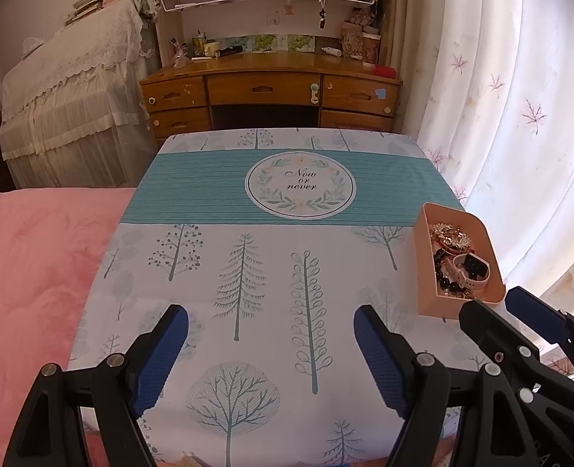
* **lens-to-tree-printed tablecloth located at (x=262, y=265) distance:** 0.35 m.
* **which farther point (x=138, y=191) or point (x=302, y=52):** Point (x=302, y=52).
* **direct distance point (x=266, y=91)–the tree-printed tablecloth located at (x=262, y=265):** 0.90 m.
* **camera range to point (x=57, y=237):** 0.53 m.
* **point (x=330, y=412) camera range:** 0.22 m.
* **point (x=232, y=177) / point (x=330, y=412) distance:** 0.42 m.
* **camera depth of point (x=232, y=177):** 0.48 m.
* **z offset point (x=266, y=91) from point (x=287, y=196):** 0.54 m.
